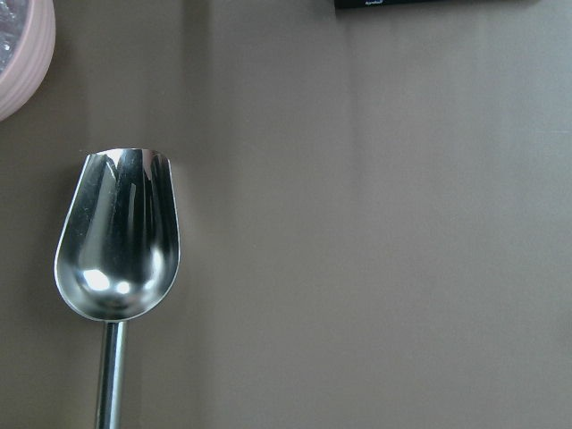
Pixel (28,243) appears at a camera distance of 36.6cm.
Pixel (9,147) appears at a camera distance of 36.7cm.
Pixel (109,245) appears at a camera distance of 34.5cm.
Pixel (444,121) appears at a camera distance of 39.0cm.
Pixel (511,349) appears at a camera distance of 38.7cm.
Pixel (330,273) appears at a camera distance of 38.0cm.
